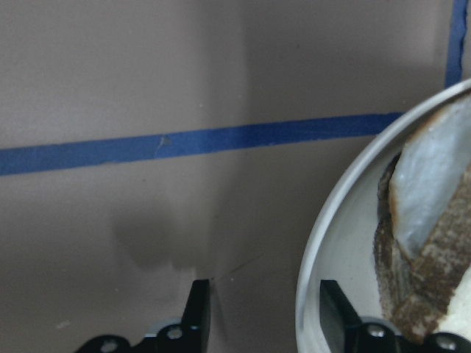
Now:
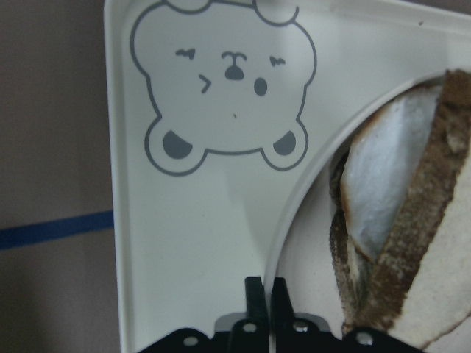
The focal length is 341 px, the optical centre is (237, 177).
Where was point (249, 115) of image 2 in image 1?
out of view
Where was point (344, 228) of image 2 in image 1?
moved
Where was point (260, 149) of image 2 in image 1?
out of view
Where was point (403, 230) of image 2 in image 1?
moved
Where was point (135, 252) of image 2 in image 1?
out of view
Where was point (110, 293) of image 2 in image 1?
out of view
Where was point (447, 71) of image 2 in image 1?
out of view
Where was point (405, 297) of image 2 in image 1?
moved
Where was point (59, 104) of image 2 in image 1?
out of view
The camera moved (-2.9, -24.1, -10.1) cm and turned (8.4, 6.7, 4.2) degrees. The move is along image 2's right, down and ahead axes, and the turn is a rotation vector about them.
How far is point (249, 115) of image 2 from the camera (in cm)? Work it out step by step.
In image 1: out of view, so can't triangulate
Estimated depth ≈ 21.1 cm
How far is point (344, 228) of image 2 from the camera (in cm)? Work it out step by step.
In image 1: it moved, so can't triangulate
Estimated depth ≈ 16.7 cm
